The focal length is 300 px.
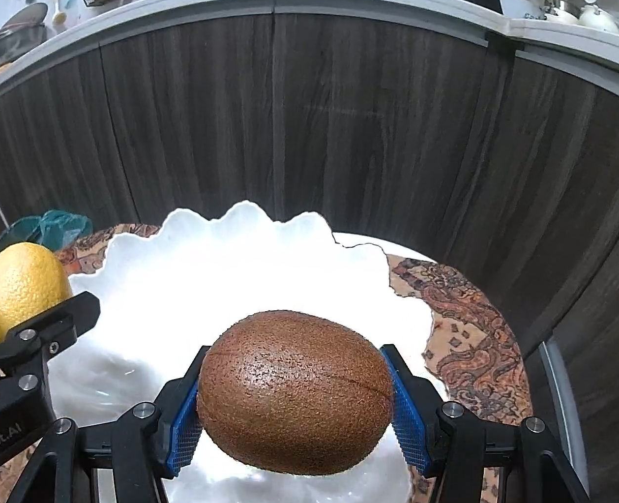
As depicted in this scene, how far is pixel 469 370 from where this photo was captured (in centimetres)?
22.3

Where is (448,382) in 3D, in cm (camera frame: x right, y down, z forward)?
(11.7, 10.6, 21.6)

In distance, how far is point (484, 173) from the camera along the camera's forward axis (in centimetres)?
54.4

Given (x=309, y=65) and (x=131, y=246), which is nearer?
(x=131, y=246)

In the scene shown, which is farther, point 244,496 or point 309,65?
point 309,65

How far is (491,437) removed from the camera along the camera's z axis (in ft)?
0.20

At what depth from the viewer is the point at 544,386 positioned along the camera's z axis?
28.9cm

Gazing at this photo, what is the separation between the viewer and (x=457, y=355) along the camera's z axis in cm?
23.5

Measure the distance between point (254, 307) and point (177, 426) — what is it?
191mm

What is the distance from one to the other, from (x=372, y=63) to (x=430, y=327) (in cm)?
48.5

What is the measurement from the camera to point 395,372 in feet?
0.31

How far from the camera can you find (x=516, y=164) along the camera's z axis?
0.42m

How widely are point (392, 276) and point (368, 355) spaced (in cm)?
22.5

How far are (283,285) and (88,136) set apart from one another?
711 mm

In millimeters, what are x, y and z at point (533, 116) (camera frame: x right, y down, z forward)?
(359, -220, 351)

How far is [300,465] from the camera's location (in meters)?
0.07

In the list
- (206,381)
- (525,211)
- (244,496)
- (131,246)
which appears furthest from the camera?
(525,211)

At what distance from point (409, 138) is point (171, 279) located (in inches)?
19.99

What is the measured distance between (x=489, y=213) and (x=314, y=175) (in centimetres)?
36.9

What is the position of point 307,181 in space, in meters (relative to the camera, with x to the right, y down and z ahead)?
(-0.005, -0.152, 0.643)

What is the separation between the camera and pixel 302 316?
0.10m

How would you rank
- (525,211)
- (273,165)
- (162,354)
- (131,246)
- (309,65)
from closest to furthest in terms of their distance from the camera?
1. (162,354)
2. (131,246)
3. (525,211)
4. (309,65)
5. (273,165)

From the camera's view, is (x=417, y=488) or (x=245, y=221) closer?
(x=417, y=488)
